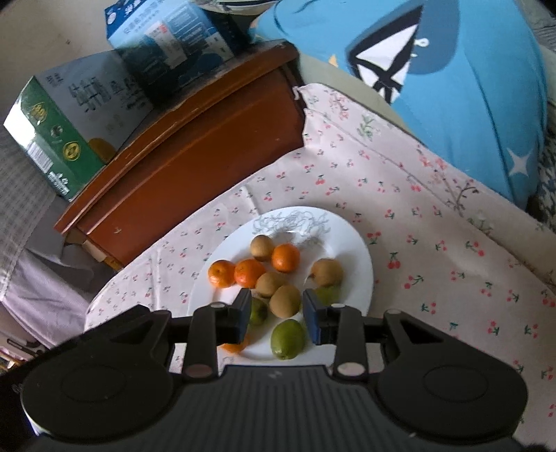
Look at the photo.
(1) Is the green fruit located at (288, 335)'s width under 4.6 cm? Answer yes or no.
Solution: yes
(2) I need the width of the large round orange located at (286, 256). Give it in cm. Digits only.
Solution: 2.7
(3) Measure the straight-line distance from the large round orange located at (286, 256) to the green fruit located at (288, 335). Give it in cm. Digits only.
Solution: 7.7
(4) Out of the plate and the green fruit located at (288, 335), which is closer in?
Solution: green fruit
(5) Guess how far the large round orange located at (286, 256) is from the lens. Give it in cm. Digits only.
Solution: 24.2
